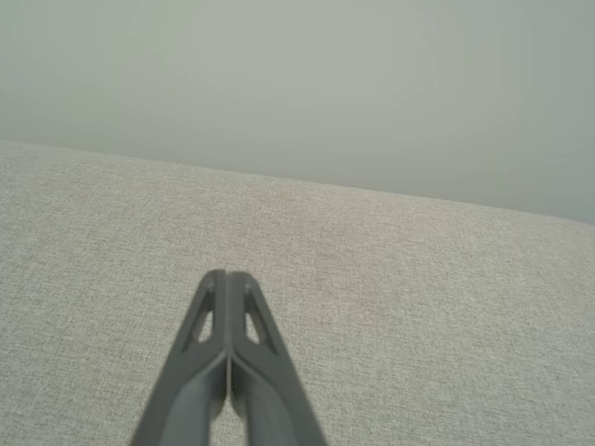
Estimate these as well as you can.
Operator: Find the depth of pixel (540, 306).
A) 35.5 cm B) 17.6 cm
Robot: A) 35.5 cm
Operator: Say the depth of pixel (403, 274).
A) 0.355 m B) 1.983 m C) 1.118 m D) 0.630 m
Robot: A) 0.355 m
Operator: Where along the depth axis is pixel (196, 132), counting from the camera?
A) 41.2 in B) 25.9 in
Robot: B) 25.9 in
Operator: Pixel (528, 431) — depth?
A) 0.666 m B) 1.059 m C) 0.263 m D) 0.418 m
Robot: C) 0.263 m
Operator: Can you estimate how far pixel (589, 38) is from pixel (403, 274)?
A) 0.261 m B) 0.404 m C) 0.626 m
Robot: B) 0.404 m
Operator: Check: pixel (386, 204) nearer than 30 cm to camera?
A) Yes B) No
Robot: B) No
